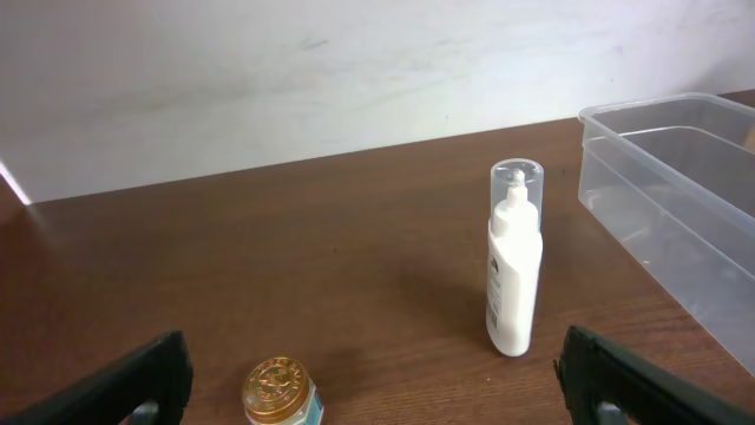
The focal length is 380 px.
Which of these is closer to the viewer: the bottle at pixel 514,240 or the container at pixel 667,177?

the bottle

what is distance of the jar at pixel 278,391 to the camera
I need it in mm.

220 millimetres

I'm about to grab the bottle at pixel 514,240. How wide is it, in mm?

30 millimetres

